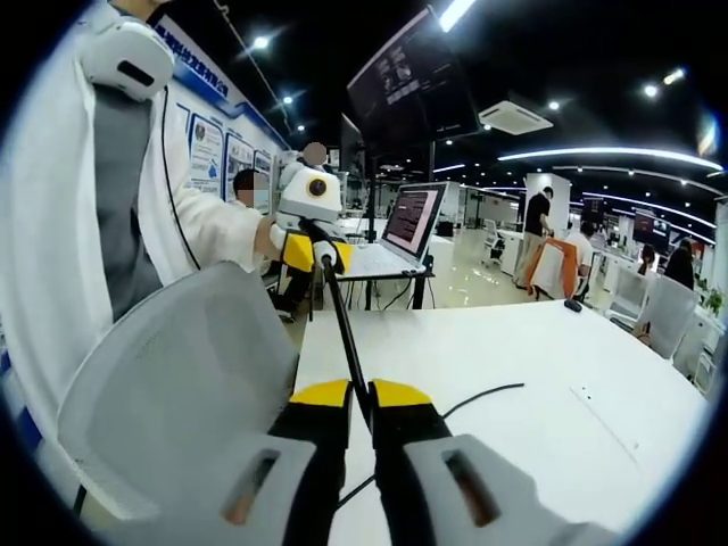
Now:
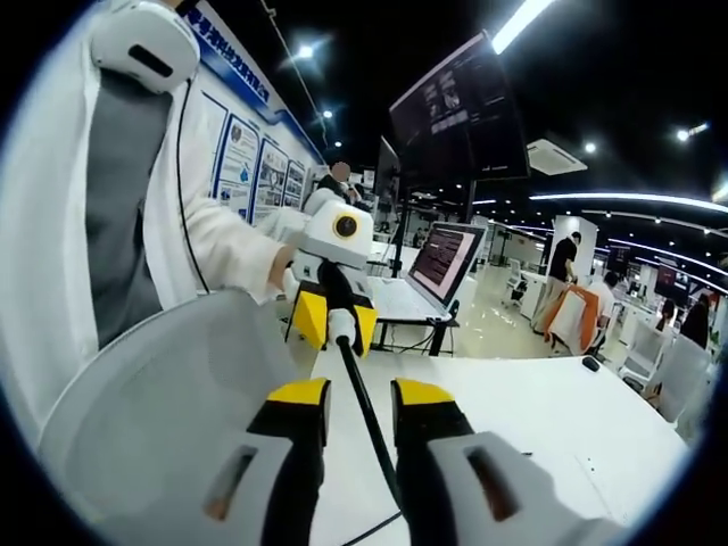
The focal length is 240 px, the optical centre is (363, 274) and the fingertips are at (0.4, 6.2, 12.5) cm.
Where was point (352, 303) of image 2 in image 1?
[330, 240]
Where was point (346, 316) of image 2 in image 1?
[327, 245]
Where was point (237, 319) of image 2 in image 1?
[229, 287]
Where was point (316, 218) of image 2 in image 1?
[291, 185]
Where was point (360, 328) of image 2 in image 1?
[340, 256]
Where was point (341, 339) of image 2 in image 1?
[325, 258]
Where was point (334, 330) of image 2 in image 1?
[319, 253]
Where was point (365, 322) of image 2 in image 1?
[344, 252]
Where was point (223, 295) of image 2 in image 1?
[215, 267]
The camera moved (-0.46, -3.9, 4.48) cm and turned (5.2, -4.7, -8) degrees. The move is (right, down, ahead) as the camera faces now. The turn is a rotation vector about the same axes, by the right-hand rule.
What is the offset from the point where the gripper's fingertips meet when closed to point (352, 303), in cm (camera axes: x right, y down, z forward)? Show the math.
In image 1: (330, 240)
Lens distortion: small
Corrected for the turn = (330, 240) rotated by (-5.2, 4.7, 8) degrees = (353, 259)
Parallax in y = 259 - 303 = -44 px
Pixels from centre = 259 - 274 = -15 px
Depth = (focal length × move down - pixels from centre × move ahead) / parallax = (240 × (-3.9) - (-15) × 4.48) / (-44) = (-936 - (-67.2)) / (-44) = -868.8 / (-44) = 19.7 cm
Right of the camera = (x - centre x) × depth / focal length = (352 - 363) × 19.7 / 240 = -0.9 cm
Down from the camera = (y - centre y) × depth / focal length = (303 - 274) × 19.7 / 240 = 2.4 cm
From the fingertips = (right, down, depth) - fingertips = (-0.9, 2.4, 19.7) - (0.4, 6.2, 12.5) = (-1.3, -3.8, 7.2) cm
Would the fingertips close on that exact spot? no
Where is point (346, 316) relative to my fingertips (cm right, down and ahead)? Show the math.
In image 1: (327, 245)
Lens distortion: small
Corrected for the turn = (327, 245) rotated by (-5.2, 4.7, 8) degrees = (350, 264)
Parallax in y = 264 - 316 = -52 px
Pixels from centre = 264 - 274 = -10 px
Depth = (focal length × move down - pixels from centre × move ahead) / parallax = (240 × (-3.9) - (-10) × 4.48) / (-52) = (-936 - (-44.8)) / (-52) = -891.2 / (-52) = 17.1 cm
Right of the camera = (x - centre x) × depth / focal length = (346 - 363) × 17.1 / 240 = -1.2 cm
Down from the camera = (y - centre y) × depth / focal length = (316 - 274) × 17.1 / 240 = 3.0 cm
From the fingertips = (right, down, depth) - fingertips = (-1.2, 3.0, 17.1) - (0.4, 6.2, 12.5) = (-1.6, -3.2, 4.6) cm
Would the fingertips close on that exact spot? no
